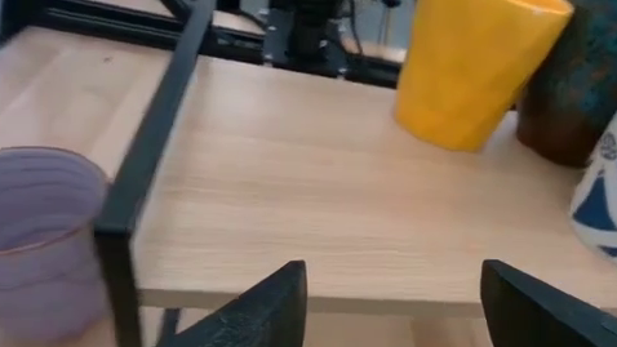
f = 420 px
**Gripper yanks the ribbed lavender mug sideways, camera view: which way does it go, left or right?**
Right.

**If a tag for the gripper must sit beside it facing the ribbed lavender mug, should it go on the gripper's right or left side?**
Left.

